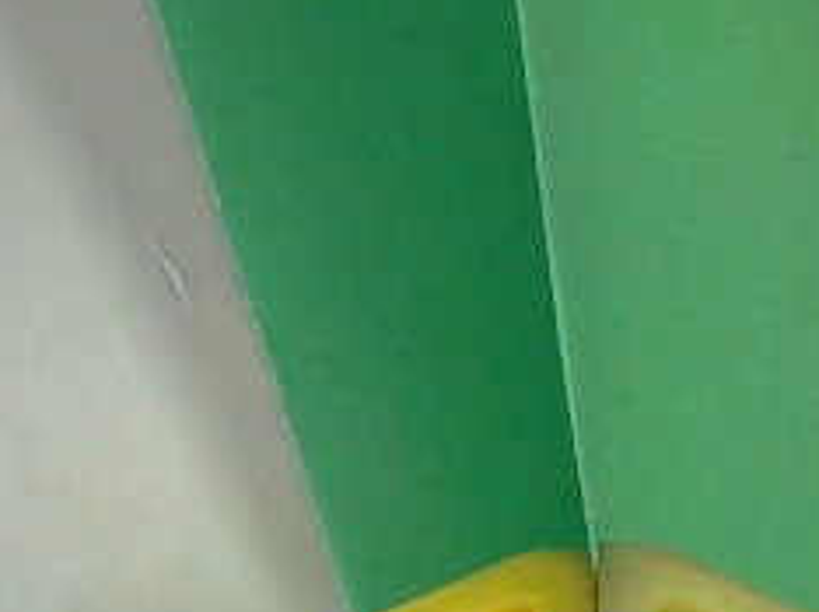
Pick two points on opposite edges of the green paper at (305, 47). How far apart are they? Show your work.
True size ≈ 3.0 cm
Edge pixels: (177, 64), (514, 22)
Size in pixels = √((514 - 177)² + (64 - 22)²) = 340 px
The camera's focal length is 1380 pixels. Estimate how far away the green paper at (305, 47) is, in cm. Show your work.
Depth = focal length × true size / size in pixels = 1380 × 3.0 / 340 = 12.2 cm
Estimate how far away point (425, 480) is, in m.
0.109
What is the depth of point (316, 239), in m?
0.115
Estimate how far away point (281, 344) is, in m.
0.112
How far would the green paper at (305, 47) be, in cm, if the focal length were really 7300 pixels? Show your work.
Depth = focal length × true size / size in pixels = 7300 × 3.0 / 340 = 64.4 cm
